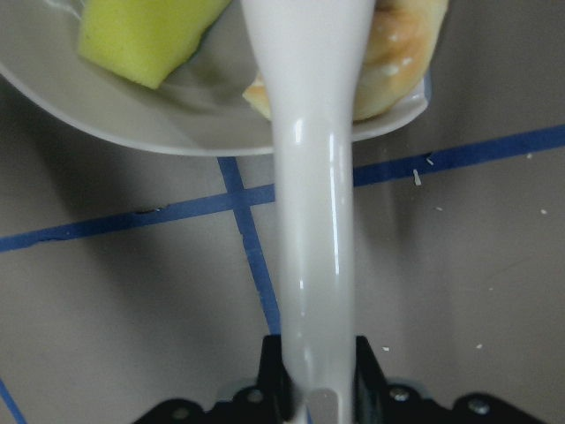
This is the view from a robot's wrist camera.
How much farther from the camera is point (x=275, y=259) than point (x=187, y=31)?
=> 58 millimeters
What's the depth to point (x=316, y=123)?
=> 117 millimeters
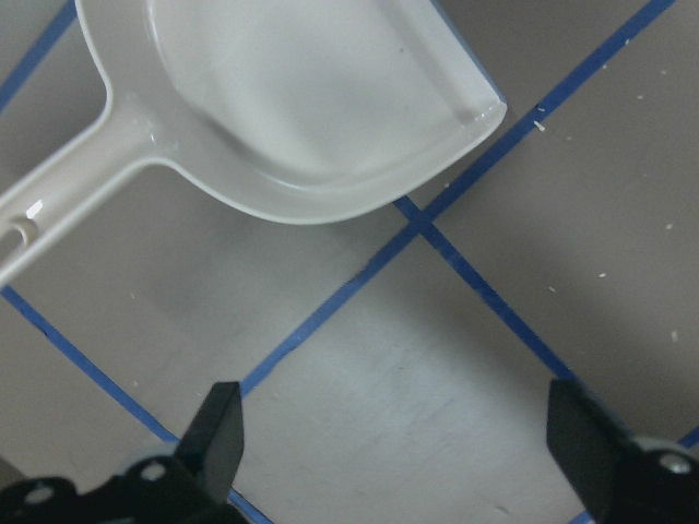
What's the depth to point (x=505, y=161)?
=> 315 millimeters
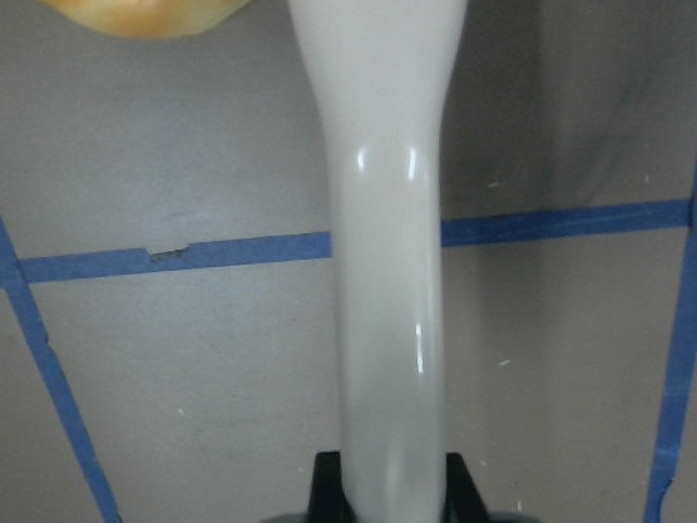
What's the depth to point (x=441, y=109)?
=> 122 millimeters
